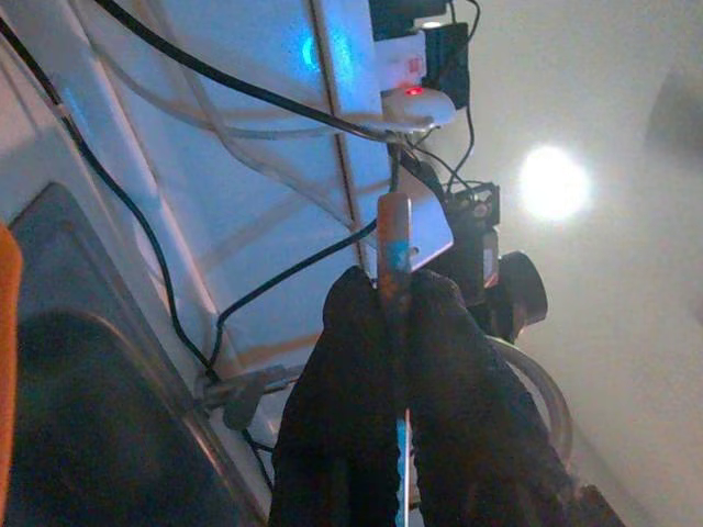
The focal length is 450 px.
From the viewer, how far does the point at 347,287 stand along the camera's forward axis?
9.0 cm

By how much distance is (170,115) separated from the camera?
339 mm

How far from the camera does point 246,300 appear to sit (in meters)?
0.36

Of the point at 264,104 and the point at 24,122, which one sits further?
the point at 264,104

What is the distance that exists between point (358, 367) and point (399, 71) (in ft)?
1.14

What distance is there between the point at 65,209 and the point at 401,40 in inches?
10.90

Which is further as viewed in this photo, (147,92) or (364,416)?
(147,92)

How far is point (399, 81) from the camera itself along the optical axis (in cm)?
37.1

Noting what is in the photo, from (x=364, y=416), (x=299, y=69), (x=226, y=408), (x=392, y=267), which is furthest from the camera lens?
(x=226, y=408)

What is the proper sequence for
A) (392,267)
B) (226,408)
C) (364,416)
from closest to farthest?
(364,416), (392,267), (226,408)

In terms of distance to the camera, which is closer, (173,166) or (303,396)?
(303,396)

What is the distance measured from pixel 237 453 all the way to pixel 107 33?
45.0cm

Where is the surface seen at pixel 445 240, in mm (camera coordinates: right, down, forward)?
(80, -21, 412)

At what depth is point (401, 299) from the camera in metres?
0.09

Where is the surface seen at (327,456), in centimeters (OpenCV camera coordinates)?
(-0.4, 2.6, 6.1)

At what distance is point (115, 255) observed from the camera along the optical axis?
13.28 inches

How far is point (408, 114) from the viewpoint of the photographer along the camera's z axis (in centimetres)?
36.2

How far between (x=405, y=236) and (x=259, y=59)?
0.28m

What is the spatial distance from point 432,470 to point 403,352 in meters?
0.03

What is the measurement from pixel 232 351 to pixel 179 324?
0.08 metres

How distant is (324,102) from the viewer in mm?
346

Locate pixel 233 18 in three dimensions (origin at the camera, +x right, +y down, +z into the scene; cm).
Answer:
(-8.2, -16.2, 29.7)

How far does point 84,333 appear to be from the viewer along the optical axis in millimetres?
300
